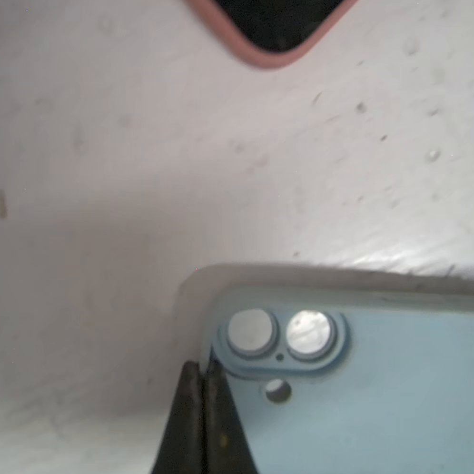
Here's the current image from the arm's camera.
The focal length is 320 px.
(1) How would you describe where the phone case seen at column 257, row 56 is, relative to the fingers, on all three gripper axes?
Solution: 1.5 centimeters to the right, 8.0 centimeters up, 2.4 centimeters forward
